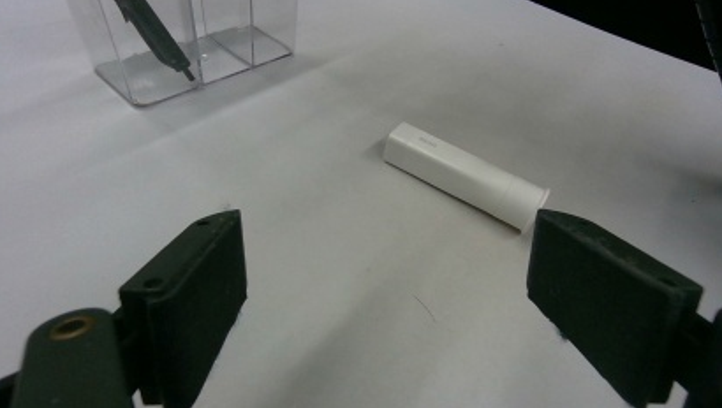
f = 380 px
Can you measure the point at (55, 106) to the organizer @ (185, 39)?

0.083 meters.

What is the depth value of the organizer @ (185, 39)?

0.217 meters.

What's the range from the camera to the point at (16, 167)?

0.181 meters.

